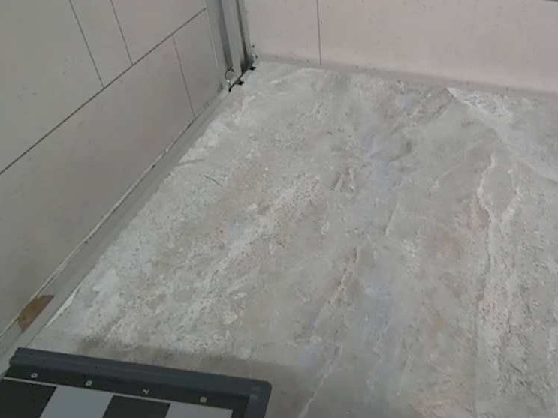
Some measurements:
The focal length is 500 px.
Measure the spot at pixel 76,163 to the spot at pixel 345,184, straight line.
(A) 8 inches
(B) 4 inches
(A)
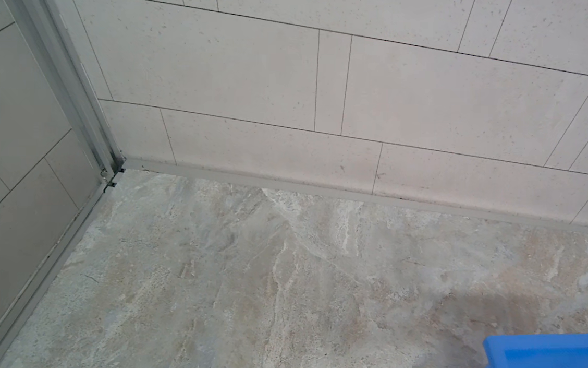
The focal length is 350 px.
Measure the spot at pixel 96,190 to the spot at pixel 181,232, straight line.
(A) 14 inches
(B) 5 inches
(C) 7 inches
(D) 10 inches
(C)
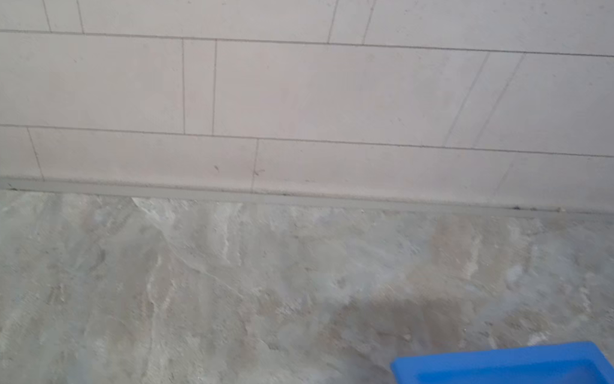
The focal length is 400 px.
Measure the spot at pixel 63,14 to the spot at pixel 429,59, straight line.
(A) 10 inches
(B) 23 inches
(C) 15 inches
(D) 7 inches
(C)
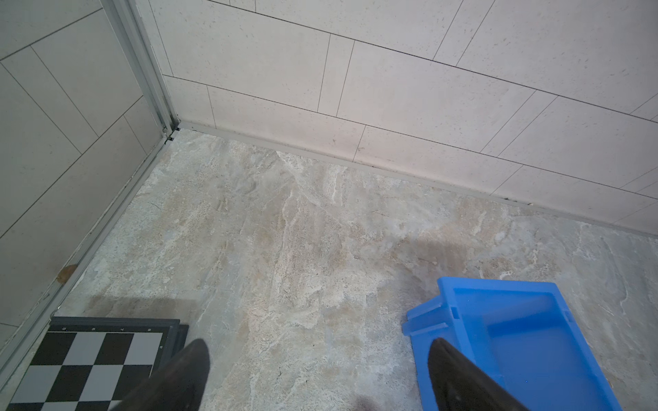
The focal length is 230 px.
Measure the spot at pixel 552,326 to the spot at pixel 139,51, straight line.
(A) 12 inches
(B) 26 inches
(C) 8 inches
(D) 18 inches
(B)
